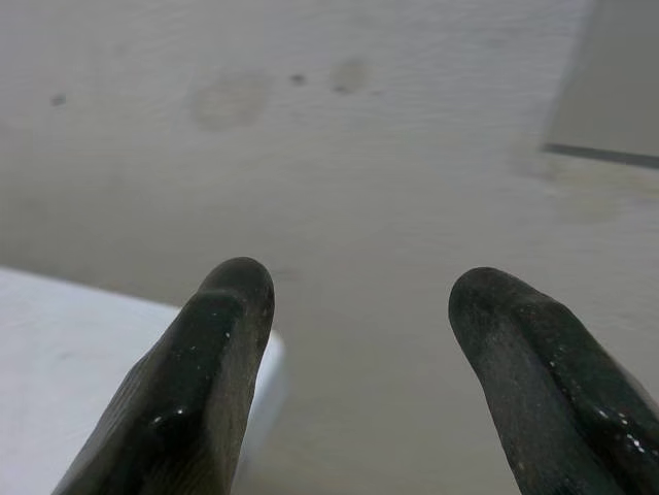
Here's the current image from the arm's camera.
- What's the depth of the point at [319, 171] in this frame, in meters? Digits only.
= 0.358
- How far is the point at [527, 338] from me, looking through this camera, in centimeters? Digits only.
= 6.9
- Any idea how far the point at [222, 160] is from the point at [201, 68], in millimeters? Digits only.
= 77
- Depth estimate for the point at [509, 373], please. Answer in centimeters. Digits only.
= 7.6
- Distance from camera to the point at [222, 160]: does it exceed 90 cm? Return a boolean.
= false
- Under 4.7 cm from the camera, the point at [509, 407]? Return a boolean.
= false
